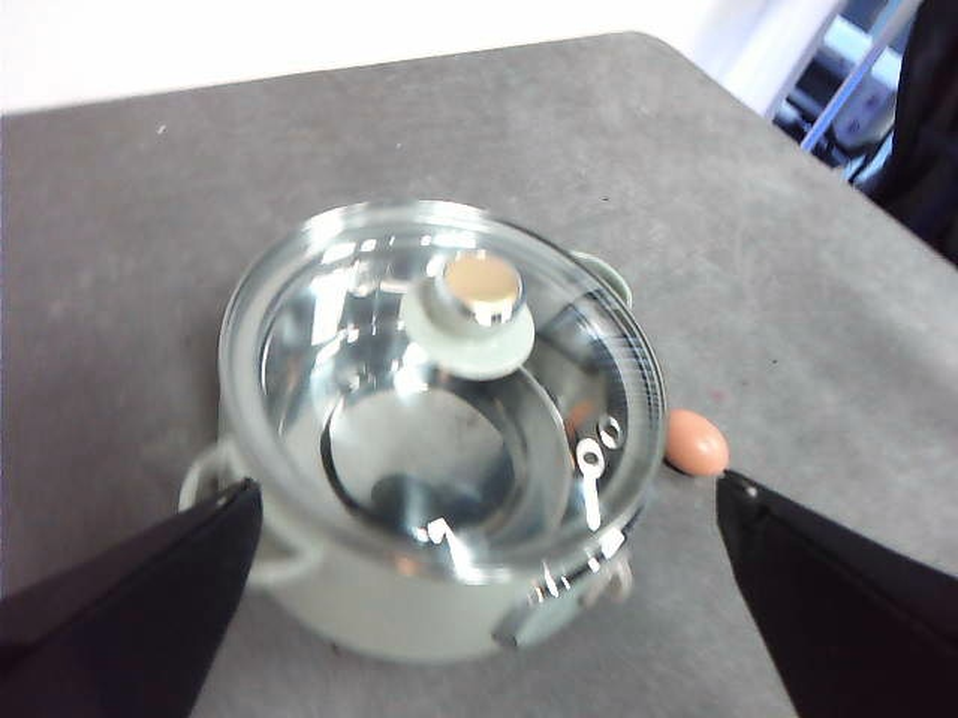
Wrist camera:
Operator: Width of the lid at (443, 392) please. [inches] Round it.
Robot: around 9in
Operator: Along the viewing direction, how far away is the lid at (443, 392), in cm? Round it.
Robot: around 49cm
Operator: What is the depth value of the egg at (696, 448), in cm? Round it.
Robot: around 51cm
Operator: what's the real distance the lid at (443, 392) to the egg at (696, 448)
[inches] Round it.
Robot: around 8in
